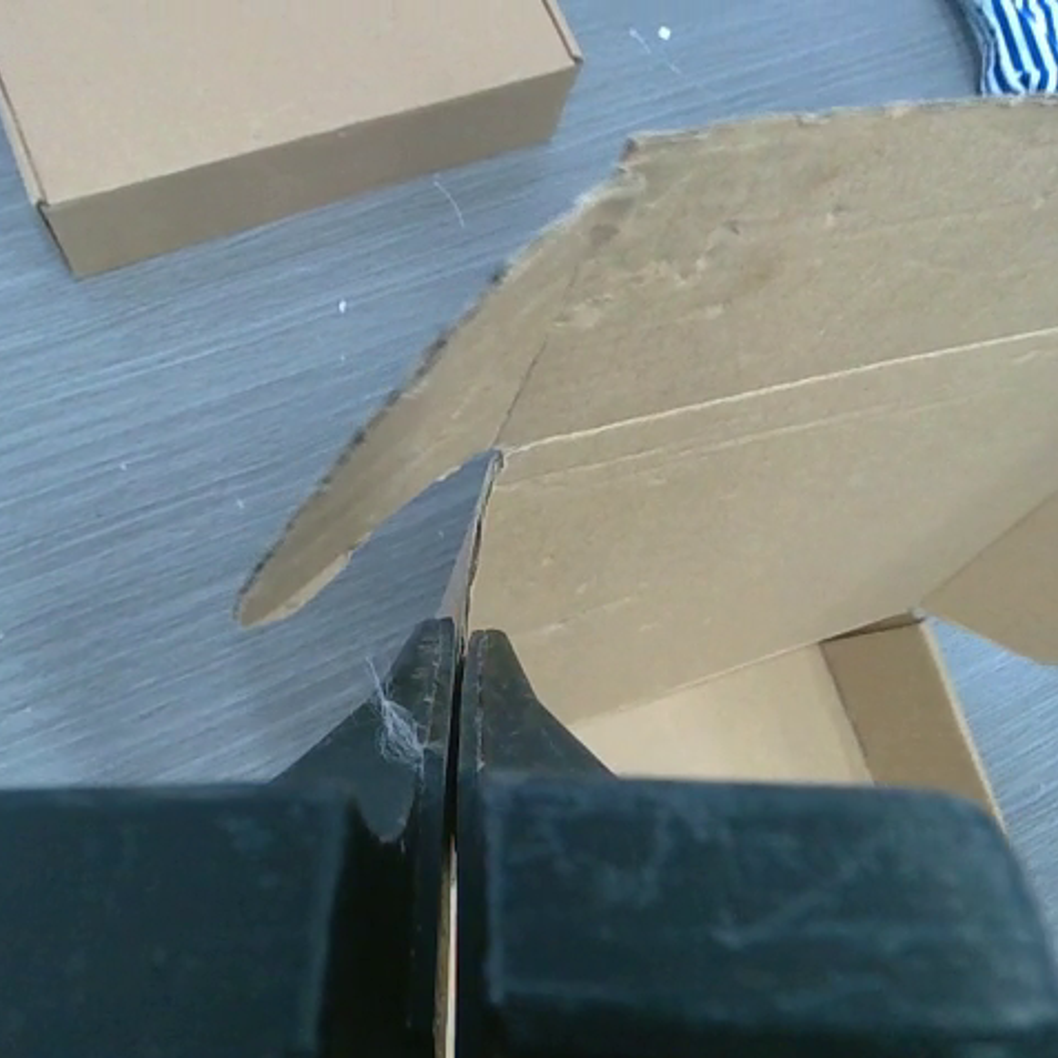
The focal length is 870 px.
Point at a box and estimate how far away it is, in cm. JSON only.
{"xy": [171, 123], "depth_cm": 37.4}
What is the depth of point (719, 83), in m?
0.502
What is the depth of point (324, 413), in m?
0.420
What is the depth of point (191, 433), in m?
0.407
